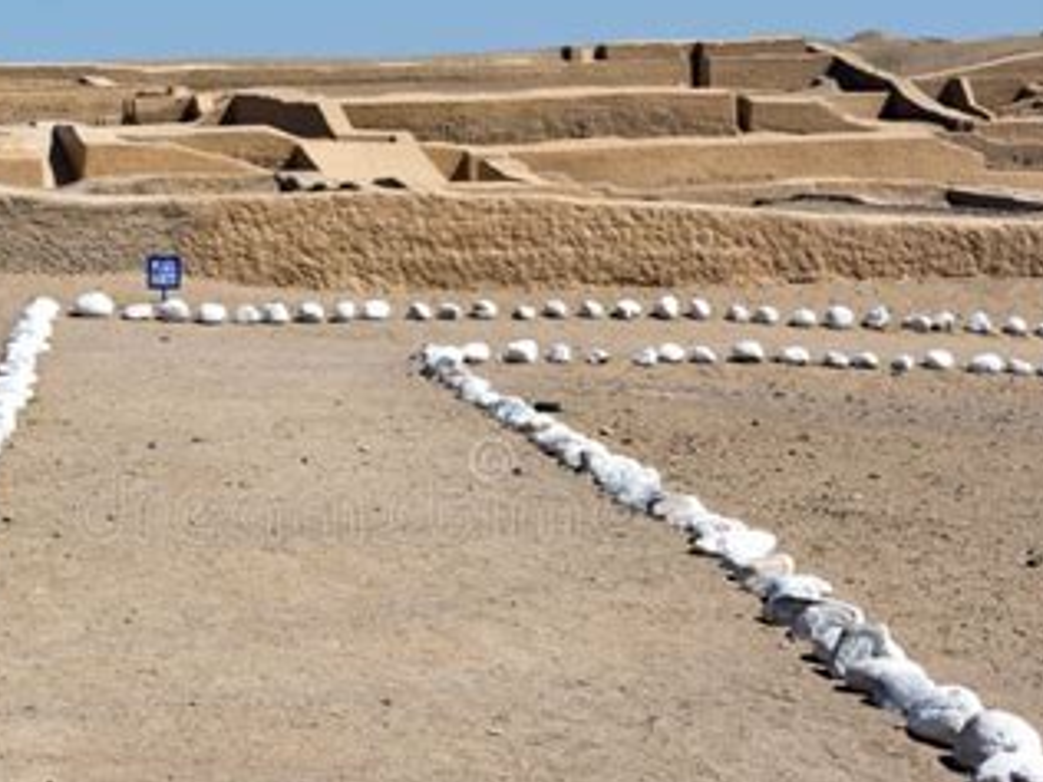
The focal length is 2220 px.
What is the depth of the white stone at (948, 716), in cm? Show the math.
Edges: (963, 685), (920, 739)
Physical span ≈ 17.1 cm
Span in pixels = sqrt((963 - 920)^2 + (739 - 685)^2) = 69 px
Depth = focal length * physical span / span in pixels = 2220 * 17.1 / 69 = 550.2 cm
